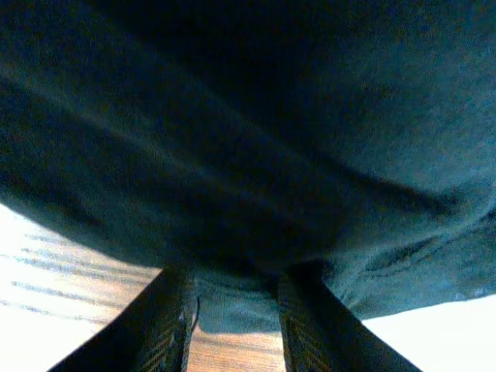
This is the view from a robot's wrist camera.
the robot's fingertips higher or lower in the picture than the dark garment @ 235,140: lower
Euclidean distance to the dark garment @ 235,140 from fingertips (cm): 5
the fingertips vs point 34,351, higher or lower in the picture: higher
